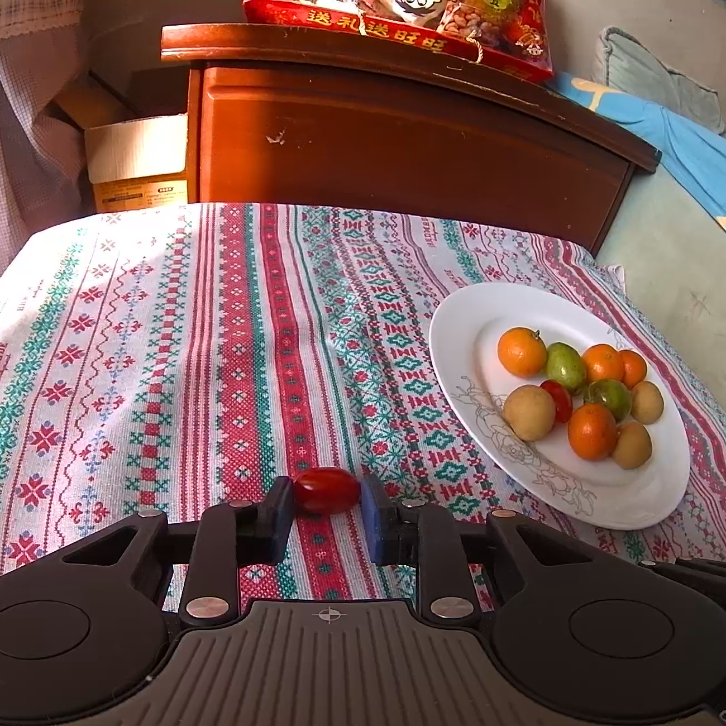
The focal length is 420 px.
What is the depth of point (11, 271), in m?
0.237
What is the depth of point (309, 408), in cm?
19.8
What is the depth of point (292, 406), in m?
0.198
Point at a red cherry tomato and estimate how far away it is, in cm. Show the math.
Location: (327, 490)
Edge pixels: (326, 467), (327, 516)
Size in the image = sqrt((327 - 326)^2 + (516 - 467)^2) = 49 px
Actual size: about 1.9 cm
Depth = focal length * actual size / size in the image = 420 * 1.9 / 49 = 16.3 cm
